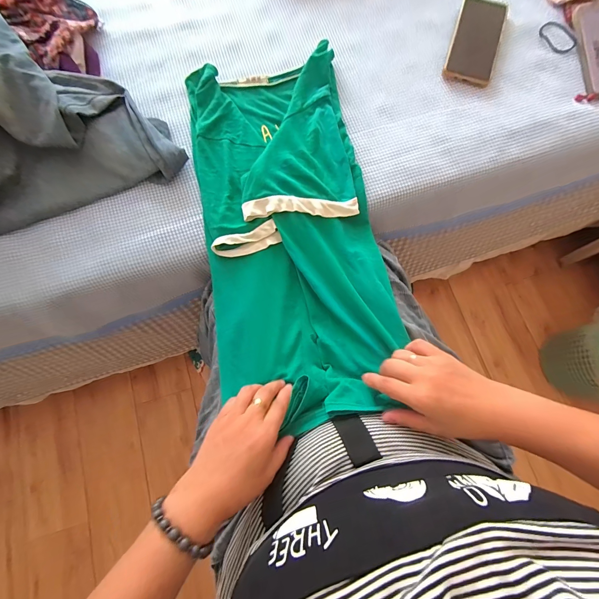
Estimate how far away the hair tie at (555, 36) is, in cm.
51.8
